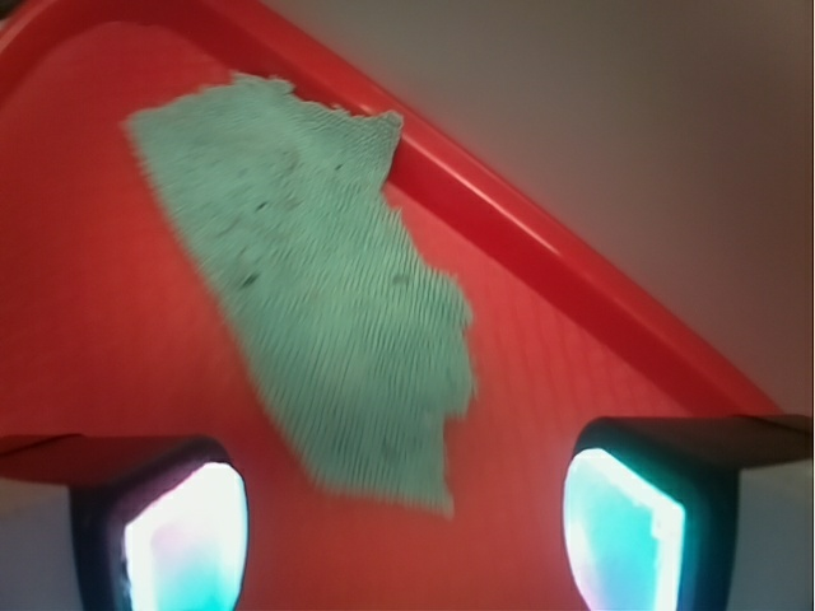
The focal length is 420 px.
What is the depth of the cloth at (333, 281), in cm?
14.8
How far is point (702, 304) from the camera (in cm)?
17.0
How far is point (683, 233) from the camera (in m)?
0.175
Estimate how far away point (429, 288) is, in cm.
14.7
